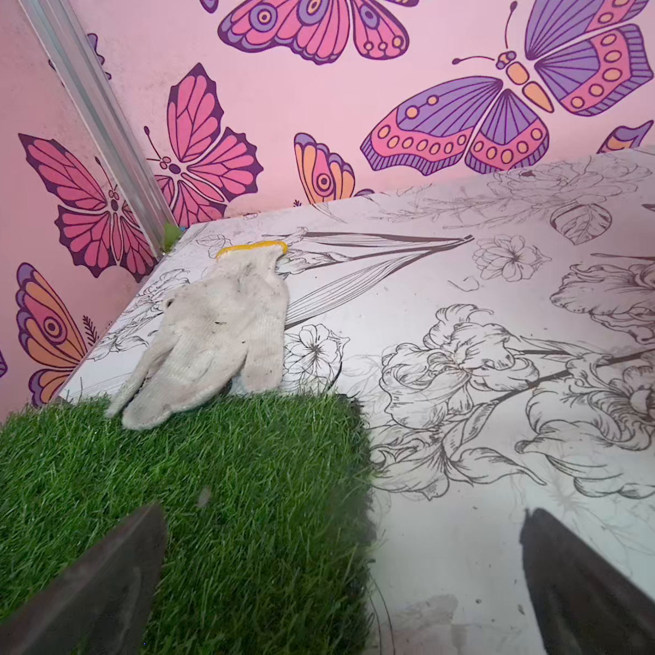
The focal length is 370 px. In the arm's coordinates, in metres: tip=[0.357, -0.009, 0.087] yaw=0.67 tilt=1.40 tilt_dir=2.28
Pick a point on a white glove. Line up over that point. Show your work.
White glove: pixel (220, 335)
Spot straight below the gripper: (376, 636)
Error right in the picture ≈ -0.106 m
Error up in the picture ≈ 0.181 m
Picture right, in the arm's axes = (cos(yaw), sin(yaw)) = (cos(0.67), sin(0.67)) = (0.784, 0.621)
Picture up, in the arm's axes = (-sin(yaw), cos(yaw)) = (-0.621, 0.784)
Move = error right * picture right + error up * picture up = -0.106 * (0.784, 0.621) + 0.181 * (-0.621, 0.784) = (-0.196, 0.076) m
Goal = tip + move = (0.357, -0.009) + (-0.196, 0.076) = (0.161, 0.067) m
Distance to move = sqrt((-0.196)^2 + 0.076^2) = 0.210 m
Lined up to begin with (within 0.02 m)? 0.210 >= 0.02, so no
